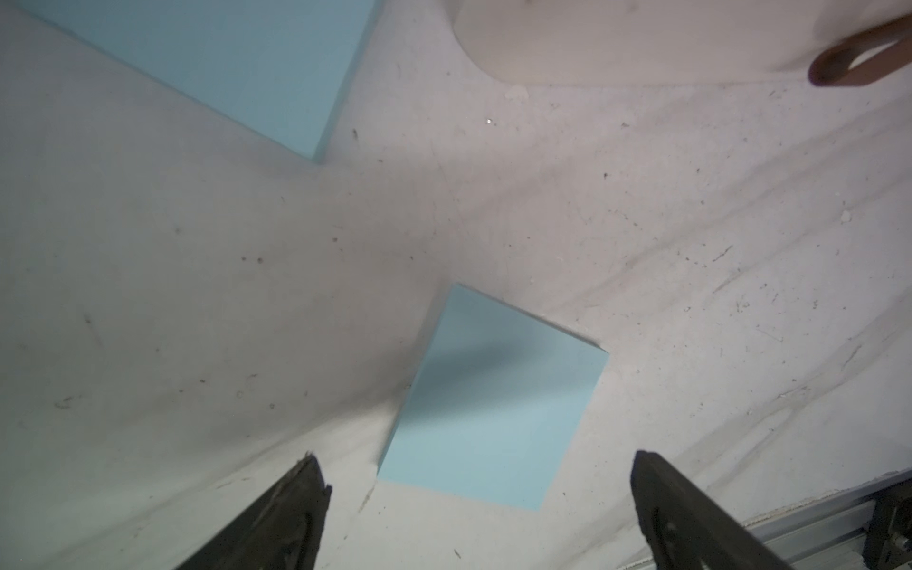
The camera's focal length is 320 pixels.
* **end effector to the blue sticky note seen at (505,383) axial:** 0.04 m.
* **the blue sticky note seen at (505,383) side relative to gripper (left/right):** Right.
